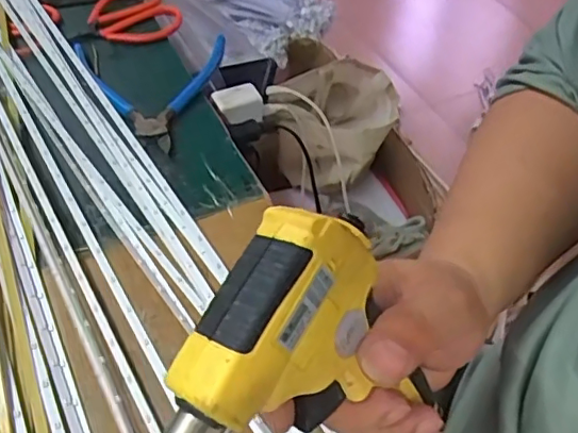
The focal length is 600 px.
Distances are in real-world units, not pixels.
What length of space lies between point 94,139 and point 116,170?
0.110 ft

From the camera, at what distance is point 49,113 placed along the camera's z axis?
442 millimetres

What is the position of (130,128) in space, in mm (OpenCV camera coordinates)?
(-120, -66, 445)

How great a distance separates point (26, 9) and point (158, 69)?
0.127m

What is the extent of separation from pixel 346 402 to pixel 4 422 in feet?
0.578

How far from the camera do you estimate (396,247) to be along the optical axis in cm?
80.0

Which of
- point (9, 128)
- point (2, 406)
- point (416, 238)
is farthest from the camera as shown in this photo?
point (416, 238)

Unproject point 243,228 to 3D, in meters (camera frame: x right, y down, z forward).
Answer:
(-0.031, 0.008, 0.400)

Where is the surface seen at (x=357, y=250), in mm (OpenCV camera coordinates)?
(26, 13, 233)

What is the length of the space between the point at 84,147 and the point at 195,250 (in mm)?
122

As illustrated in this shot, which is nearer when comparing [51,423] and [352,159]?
[51,423]

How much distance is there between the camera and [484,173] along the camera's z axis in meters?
0.379

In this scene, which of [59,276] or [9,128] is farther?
[9,128]

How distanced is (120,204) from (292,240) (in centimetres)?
22.1

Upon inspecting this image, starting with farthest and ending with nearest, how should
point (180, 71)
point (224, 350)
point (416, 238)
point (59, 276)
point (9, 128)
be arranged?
point (416, 238)
point (180, 71)
point (9, 128)
point (59, 276)
point (224, 350)

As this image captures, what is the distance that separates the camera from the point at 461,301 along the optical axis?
10.43 inches

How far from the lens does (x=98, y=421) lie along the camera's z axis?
11.99 inches

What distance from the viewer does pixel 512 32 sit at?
2475mm

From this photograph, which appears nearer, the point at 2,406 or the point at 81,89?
the point at 2,406

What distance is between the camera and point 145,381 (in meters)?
0.317

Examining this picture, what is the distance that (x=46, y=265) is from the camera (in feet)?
1.208

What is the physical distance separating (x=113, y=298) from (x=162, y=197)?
0.082 metres

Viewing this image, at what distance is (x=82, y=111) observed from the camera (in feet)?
1.480
